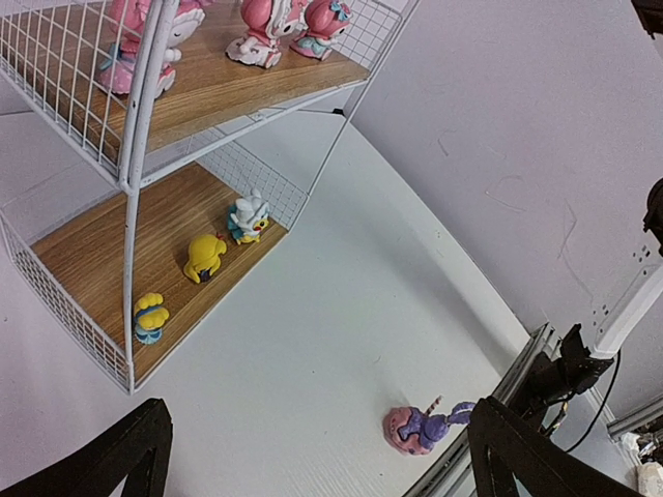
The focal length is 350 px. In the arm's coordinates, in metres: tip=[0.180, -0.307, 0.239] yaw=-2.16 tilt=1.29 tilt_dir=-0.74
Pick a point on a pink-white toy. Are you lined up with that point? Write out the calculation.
Pink-white toy: pixel (270, 20)
Going straight down, the gripper lands at: (191, 484)
Offset right in the image ≈ -0.062 m, ignoring height (the point only appears right of the landing spot because of the viewpoint)
Offset up in the image ≈ 0.190 m
Image right, in the arm's axes = (cos(yaw), sin(yaw)) = (cos(-2.16), sin(-2.16)) = (-0.556, -0.831)
Image up, in the arm's axes = (-sin(yaw), cos(yaw)) = (0.831, -0.556)
Move = offset right * image right + offset up * image up = -0.062 * (-0.556, -0.831) + 0.190 * (0.831, -0.556) = (0.192, -0.054) m
Target = tip + move = (0.180, -0.307) + (0.192, -0.054) = (0.372, -0.361) m
Length of the move = sqrt(0.192^2 + (-0.054)^2) = 0.199 m
Lined up (within 0.02 m)? 0.199 >= 0.02, so no
